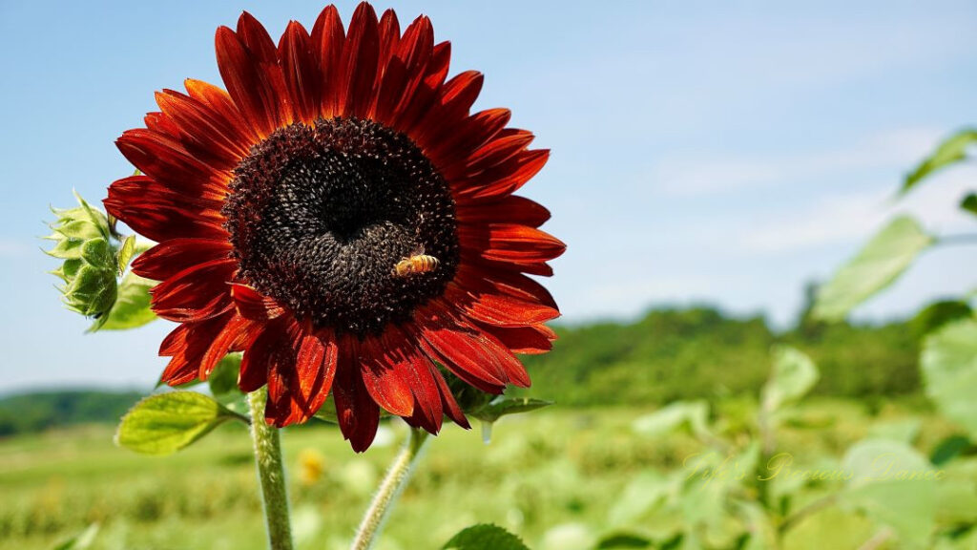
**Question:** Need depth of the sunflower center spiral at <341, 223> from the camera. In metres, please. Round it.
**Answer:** 0.34 metres or so.

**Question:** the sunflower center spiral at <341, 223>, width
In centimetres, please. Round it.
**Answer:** Something like 7 centimetres.

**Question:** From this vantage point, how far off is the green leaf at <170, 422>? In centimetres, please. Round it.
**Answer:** Somewhere near 37 centimetres.

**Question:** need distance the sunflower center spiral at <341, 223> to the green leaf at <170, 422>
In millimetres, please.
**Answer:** approx 90 millimetres

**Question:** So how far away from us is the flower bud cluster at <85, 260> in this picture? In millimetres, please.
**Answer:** The camera is 326 millimetres from the flower bud cluster at <85, 260>.

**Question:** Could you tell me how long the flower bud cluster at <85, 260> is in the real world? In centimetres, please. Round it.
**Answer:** around 4 centimetres

